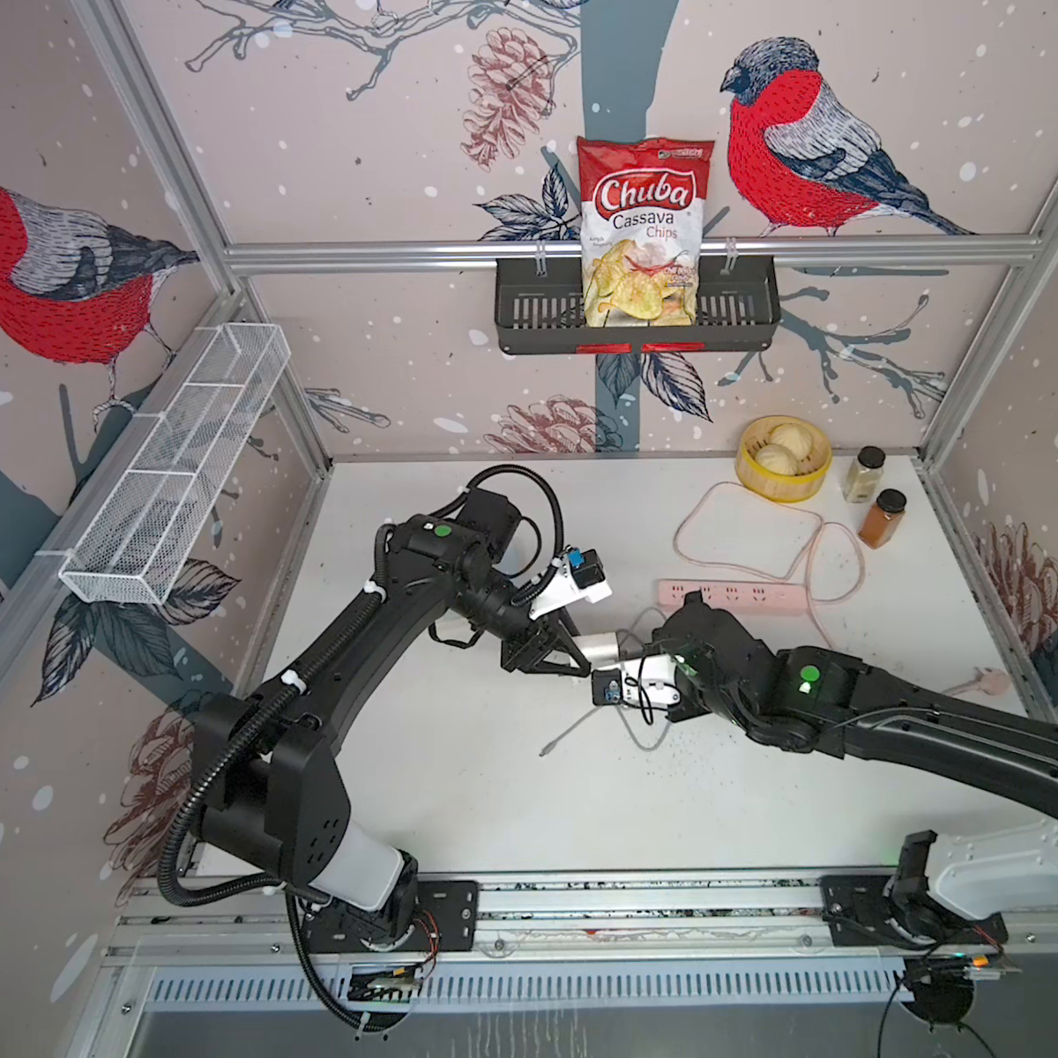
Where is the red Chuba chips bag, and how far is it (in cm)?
(642, 200), 86.2 cm
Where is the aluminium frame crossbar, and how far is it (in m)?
(849, 254), 0.938 m
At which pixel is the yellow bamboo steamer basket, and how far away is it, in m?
(784, 459), 1.128 m
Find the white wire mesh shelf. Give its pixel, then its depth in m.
(138, 532), 0.726 m
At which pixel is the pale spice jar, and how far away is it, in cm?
(860, 484), 111.8 cm
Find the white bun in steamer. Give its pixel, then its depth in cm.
(788, 444), 117.3 cm
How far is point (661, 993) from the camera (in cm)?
70.5
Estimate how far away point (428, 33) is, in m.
0.77
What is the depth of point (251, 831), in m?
0.44
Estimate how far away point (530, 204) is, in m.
0.93
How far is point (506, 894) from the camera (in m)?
0.78
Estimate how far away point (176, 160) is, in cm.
83.0
